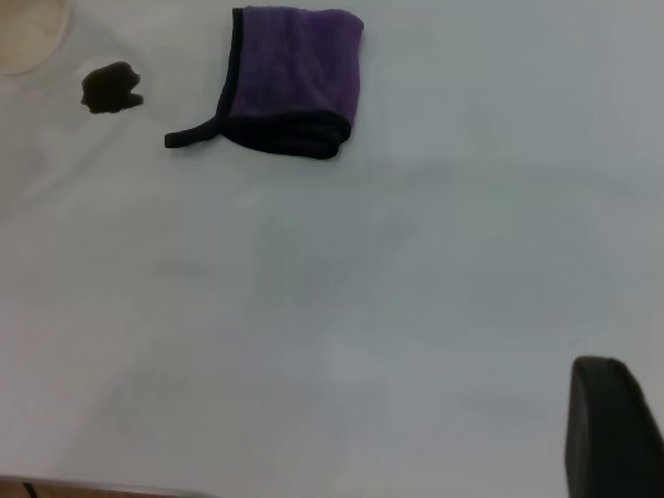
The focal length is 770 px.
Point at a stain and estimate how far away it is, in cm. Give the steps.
Location: (113, 88)
Edges: (82, 97), (139, 80)
Size in the image = sqrt((139 - 82)^2 + (97 - 80)^2) = 59 px
Actual size: about 4.3 cm
Depth = focal length * actual size / size in the image = 770 * 4.3 / 59 = 56.1 cm
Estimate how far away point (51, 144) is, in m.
0.563
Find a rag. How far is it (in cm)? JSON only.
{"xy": [293, 77], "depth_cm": 56.0}
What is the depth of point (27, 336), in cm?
49.1
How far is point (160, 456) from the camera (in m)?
0.453
